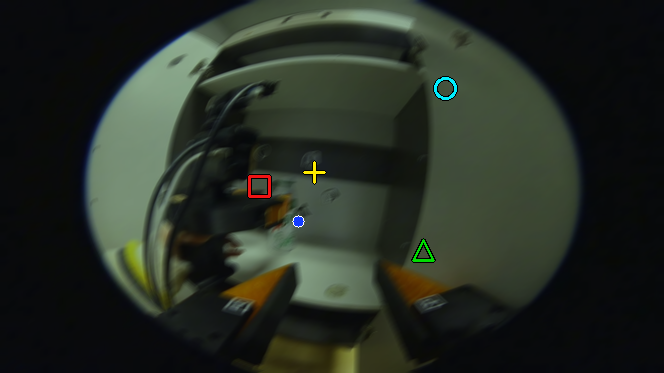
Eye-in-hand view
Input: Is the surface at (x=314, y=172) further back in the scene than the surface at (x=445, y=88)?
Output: Yes.
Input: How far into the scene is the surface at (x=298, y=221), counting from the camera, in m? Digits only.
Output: 0.462
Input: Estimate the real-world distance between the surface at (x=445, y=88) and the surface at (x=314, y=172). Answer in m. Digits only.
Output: 0.377
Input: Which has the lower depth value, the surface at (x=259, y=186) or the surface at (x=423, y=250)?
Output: surface at (x=423, y=250)
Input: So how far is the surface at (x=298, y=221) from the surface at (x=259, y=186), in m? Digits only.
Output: 0.165
